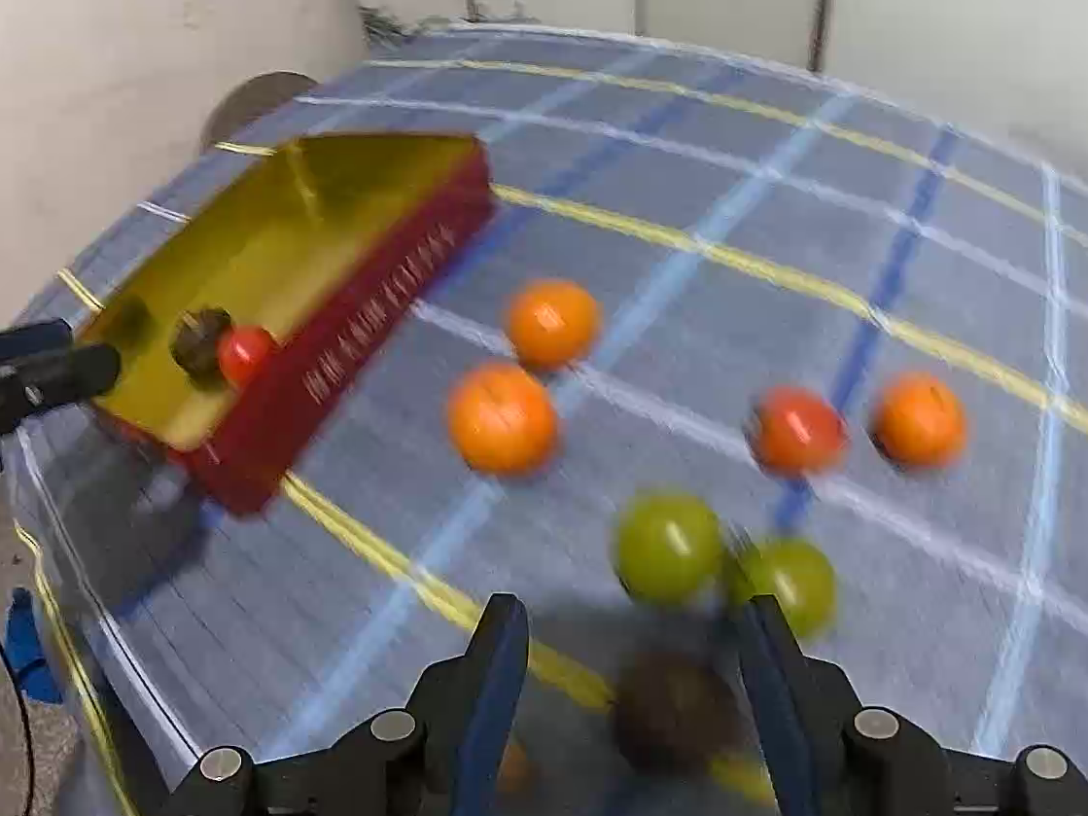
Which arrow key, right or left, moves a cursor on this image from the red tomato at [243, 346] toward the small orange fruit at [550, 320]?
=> right
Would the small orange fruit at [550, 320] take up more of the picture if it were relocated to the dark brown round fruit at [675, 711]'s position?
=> yes
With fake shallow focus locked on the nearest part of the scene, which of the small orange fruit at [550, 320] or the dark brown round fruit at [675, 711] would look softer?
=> the small orange fruit
